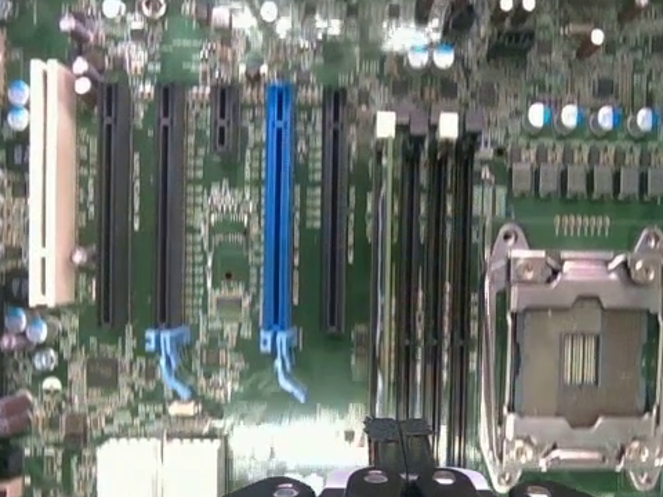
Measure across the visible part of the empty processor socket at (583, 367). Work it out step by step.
Real size ≈ 8.5 cm
Edge pixels: (583, 250), (583, 470)
Size in pixels = 470 − 250 = 220 px
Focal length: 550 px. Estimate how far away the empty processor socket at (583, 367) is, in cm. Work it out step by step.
Distance from the camera = focal length × real size / size in pixels = 550 × 8.5 / 220 = 21.2 cm
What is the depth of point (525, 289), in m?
0.205
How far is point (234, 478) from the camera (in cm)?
21.0
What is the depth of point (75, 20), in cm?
19.5
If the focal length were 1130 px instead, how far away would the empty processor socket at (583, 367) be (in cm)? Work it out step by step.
Distance from the camera = focal length × real size / size in pixels = 1130 × 8.5 / 220 = 43.7 cm
